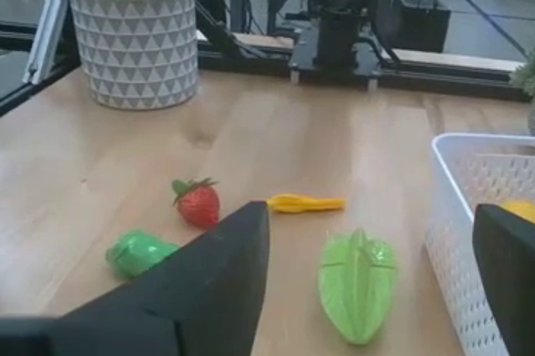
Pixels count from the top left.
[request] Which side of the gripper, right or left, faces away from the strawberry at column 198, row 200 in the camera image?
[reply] right
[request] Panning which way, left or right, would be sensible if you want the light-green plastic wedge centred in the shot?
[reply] right
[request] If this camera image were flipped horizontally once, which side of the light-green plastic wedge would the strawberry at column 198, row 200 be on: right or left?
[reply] right
